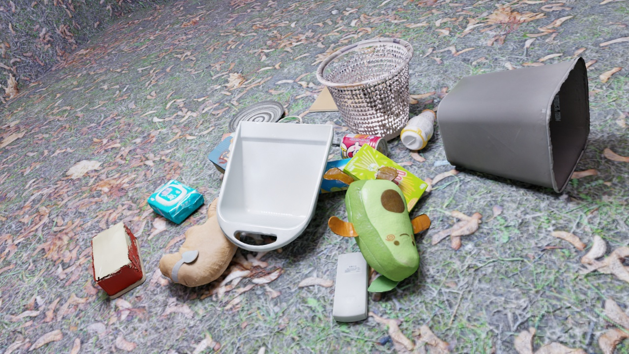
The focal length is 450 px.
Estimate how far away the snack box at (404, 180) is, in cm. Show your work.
Opposite edges: (353, 156), (419, 198)
Physical size ~ 15.8 cm
Size in the image = sqrt((419 - 353)**2 + (198 - 156)**2) = 78 px
Distance = focal length * physical size / size in the image = 450 * 15.8 / 78 = 91.2 cm
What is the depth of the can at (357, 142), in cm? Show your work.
Opposite edges: (340, 146), (387, 143)
Physical size ~ 10.8 cm
Size in the image = sqrt((387 - 340)**2 + (146 - 143)**2) = 47 px
Distance = focal length * physical size / size in the image = 450 * 10.8 / 47 = 103.4 cm
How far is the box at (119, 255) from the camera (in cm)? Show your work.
Opposite edges: (118, 223), (118, 296)
Physical size ~ 16.3 cm
Size in the image = 296 - 223 = 73 px
Distance = focal length * physical size / size in the image = 450 * 16.3 / 73 = 100.5 cm
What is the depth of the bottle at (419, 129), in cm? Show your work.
Opposite edges: (433, 111), (406, 147)
Physical size ~ 10.4 cm
Size in the image = sqrt((433 - 406)**2 + (147 - 111)**2) = 45 px
Distance = focal length * physical size / size in the image = 450 * 10.4 / 45 = 104.0 cm
